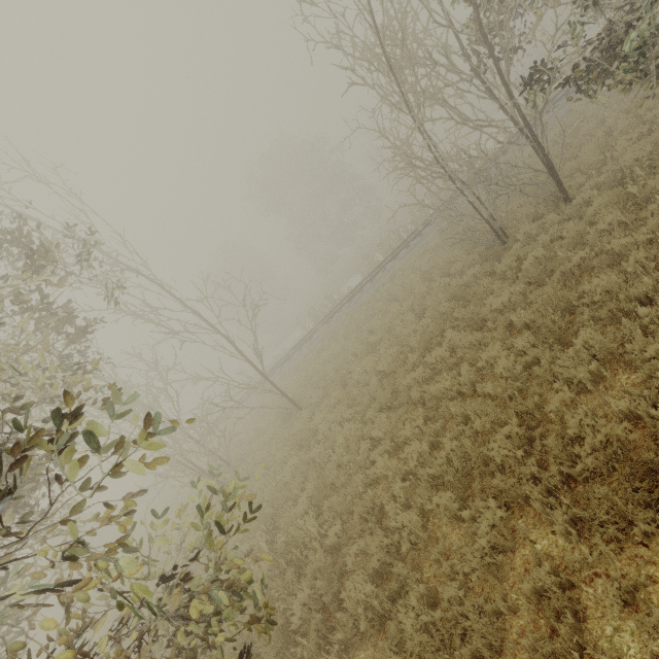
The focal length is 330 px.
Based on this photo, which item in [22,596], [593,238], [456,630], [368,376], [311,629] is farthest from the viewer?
[368,376]

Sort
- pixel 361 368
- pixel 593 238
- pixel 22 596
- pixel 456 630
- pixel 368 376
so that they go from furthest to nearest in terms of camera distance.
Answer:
1. pixel 361 368
2. pixel 368 376
3. pixel 593 238
4. pixel 456 630
5. pixel 22 596

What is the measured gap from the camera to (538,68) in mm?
6906

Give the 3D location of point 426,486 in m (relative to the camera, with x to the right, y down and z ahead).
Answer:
(1.67, 2.69, 5.64)

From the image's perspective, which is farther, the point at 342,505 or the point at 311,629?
the point at 342,505

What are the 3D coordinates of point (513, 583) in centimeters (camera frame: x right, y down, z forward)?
(227, 313, 406)

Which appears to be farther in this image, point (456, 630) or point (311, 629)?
point (311, 629)

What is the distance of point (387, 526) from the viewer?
19.3ft

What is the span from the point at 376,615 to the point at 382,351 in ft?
25.8

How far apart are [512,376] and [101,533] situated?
33079 mm

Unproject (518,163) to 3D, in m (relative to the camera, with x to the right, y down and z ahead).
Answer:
(8.63, -7.60, 15.05)

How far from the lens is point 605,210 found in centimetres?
745

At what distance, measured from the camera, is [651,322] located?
457 cm

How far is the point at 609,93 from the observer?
45.0 feet

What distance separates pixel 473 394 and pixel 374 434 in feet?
8.95

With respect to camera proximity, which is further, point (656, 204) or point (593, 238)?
point (593, 238)

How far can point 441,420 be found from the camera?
6.95 m

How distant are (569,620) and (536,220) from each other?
965 cm

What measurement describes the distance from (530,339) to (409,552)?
14.2ft

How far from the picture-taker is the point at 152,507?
24766 millimetres

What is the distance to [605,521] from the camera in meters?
3.72

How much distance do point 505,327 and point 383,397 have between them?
3647mm
